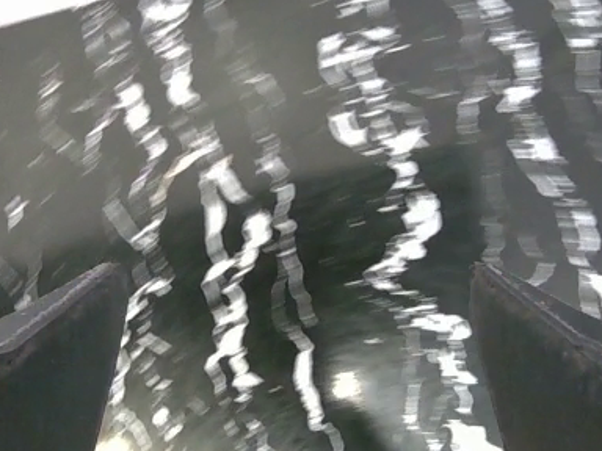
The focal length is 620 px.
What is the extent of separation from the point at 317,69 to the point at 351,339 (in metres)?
0.178

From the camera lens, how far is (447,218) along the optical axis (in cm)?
39.6

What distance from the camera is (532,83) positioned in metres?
0.404

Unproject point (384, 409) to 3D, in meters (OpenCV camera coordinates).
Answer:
(0.052, 0.114, 0.383)

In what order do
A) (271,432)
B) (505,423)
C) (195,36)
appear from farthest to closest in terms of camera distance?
(195,36) → (271,432) → (505,423)

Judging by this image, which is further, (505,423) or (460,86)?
(460,86)

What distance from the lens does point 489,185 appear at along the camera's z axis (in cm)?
39.8

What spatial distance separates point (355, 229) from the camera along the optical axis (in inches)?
15.60

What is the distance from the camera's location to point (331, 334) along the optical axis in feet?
1.277

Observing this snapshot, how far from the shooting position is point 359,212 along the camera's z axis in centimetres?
39.7

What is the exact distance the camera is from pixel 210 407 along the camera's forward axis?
1.266ft

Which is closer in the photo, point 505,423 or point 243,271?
point 505,423

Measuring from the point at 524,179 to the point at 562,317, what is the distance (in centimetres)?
30.8

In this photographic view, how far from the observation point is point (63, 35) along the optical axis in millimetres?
415

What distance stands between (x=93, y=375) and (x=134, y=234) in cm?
27.9

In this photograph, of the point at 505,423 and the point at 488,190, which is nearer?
the point at 505,423

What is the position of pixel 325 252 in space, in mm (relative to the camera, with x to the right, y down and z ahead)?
(16, 17, 395)

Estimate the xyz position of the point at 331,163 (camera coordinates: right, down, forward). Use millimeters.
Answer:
(20, -41, 402)

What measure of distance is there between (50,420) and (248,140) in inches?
12.22

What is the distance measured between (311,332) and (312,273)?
0.037m

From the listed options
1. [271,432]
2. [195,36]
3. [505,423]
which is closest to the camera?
[505,423]

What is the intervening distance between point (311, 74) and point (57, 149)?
177 millimetres

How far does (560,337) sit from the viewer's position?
10.0cm
